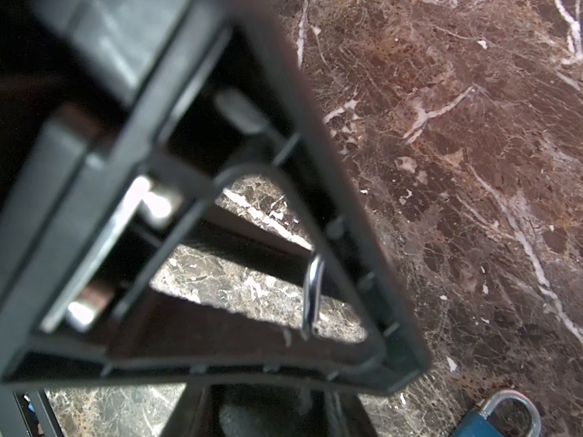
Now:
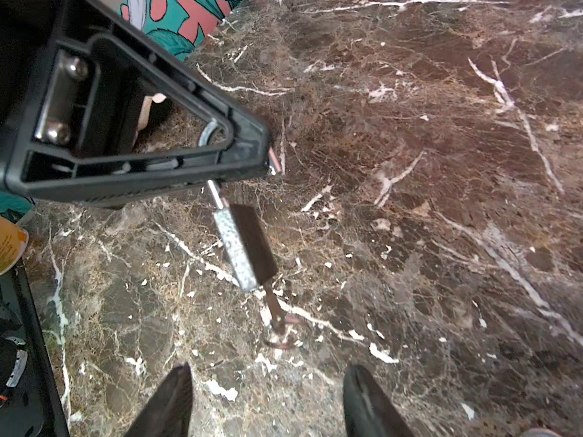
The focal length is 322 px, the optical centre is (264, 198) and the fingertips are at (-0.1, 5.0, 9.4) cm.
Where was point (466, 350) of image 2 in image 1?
[463, 311]
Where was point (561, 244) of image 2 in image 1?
[579, 229]
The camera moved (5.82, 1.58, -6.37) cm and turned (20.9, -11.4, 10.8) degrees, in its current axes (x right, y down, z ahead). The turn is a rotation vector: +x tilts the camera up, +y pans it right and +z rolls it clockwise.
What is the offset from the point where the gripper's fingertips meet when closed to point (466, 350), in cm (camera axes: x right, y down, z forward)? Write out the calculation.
Match in image 1: (463, 311)
Lens distortion: small
Without the rotation = (463, 311) rotated by (-20.9, 11.4, -10.8) degrees = (673, 442)
Shift in x = 673 - 466 = 207 px
Pixels from centre = 673 - 264 = 409 px
Depth = (focal length * move right - pixels from centre * move ahead) / shift = (322 * 5.82 - 409 * (-6.37)) / 207 = (1874.04 - (-2605.33)) / 207 = 4479.37 / 207 = 21.6 cm
Right of the camera ≈ 13.6 cm
Down from the camera ≈ 9.5 cm
From the fingertips = (right, down, depth) - fingertips = (13.6, 9.5, 21.6) - (-0.1, 5.0, 9.4) = (13.7, 4.5, 12.2) cm
Would closing now pinch that exact spot? no
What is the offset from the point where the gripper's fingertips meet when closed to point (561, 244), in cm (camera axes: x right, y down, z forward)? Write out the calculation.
Match in image 1: (579, 229)
Lens distortion: small
Without the rotation = (579, 229) rotated by (-20.9, 11.4, -10.8) degrees = (789, 291)
Shift in x = 789 - 561 = 228 px
Pixels from centre = 789 - 264 = 525 px
Depth = (focal length * move right - pixels from centre * move ahead) / shift = (322 * 5.82 - 525 * (-6.37)) / 228 = (1874.04 - (-3344.25)) / 228 = 5218.29 / 228 = 22.9 cm
Right of the camera ≈ 21.2 cm
Down from the camera ≈ 3.0 cm
From the fingertips = (right, down, depth) - fingertips = (21.2, 3.0, 22.9) - (-0.1, 5.0, 9.4) = (21.3, -2.0, 13.5) cm
Would closing now pinch that exact spot? no
